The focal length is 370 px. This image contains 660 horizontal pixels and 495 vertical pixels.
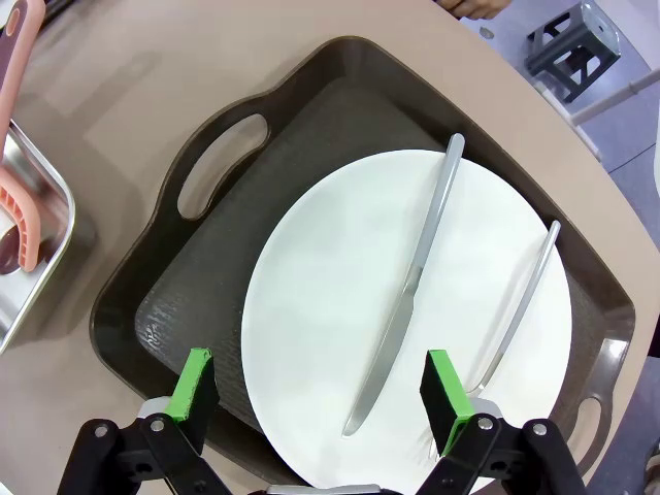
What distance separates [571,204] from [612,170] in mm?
1567

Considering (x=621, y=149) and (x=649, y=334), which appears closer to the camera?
(x=649, y=334)

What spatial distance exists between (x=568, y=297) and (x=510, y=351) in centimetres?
7.4

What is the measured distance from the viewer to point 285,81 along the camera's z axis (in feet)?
0.768

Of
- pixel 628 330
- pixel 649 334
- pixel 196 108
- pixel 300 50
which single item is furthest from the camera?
pixel 649 334

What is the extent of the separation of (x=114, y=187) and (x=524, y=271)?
12.20 inches

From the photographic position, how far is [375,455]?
0.742ft

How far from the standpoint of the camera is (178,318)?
225mm

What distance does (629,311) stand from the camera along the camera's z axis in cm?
29.4

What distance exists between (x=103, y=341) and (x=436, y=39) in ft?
1.175

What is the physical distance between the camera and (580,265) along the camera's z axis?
291 millimetres

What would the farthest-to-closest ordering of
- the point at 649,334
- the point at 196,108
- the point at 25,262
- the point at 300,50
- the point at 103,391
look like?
the point at 649,334, the point at 300,50, the point at 196,108, the point at 103,391, the point at 25,262

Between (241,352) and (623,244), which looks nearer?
(241,352)

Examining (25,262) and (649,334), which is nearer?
(25,262)

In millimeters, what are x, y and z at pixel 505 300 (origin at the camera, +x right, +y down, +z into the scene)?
(135, 36, 267)

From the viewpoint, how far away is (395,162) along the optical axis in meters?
0.250

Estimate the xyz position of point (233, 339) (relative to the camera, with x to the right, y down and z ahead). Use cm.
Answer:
(-6.3, 5.5, 23.1)

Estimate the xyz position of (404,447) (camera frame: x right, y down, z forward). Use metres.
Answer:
(0.051, 0.134, 0.233)

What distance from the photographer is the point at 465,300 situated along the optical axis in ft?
0.853

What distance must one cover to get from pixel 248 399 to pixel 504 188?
0.241 metres

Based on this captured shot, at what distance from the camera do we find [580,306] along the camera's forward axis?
0.298m

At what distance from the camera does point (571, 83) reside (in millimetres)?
1288

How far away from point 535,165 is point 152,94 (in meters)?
0.329
